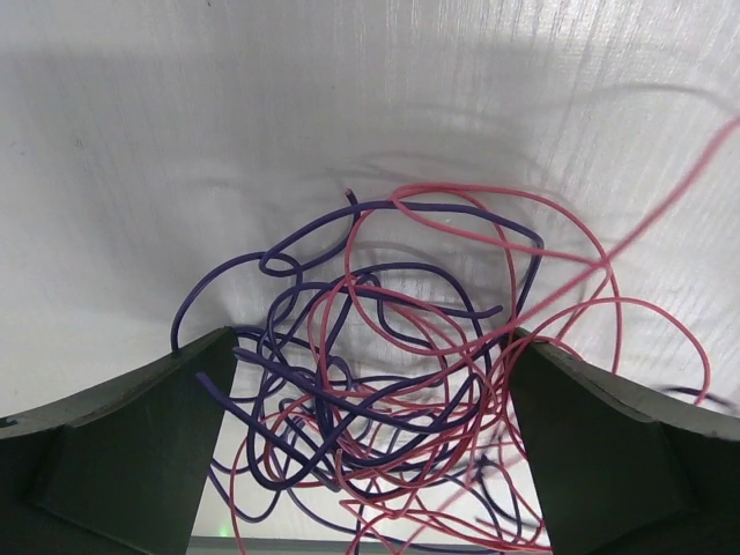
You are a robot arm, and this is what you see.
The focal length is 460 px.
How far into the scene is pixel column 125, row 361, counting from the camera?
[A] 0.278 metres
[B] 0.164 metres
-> B
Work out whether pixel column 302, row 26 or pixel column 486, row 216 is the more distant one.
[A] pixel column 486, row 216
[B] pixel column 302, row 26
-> A
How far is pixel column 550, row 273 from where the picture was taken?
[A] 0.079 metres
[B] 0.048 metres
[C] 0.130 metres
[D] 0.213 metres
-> C
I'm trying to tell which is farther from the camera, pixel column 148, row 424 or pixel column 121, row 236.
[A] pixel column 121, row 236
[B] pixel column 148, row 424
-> A
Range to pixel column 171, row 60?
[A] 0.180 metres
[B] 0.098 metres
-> B
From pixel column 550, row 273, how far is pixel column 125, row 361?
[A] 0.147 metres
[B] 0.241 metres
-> A
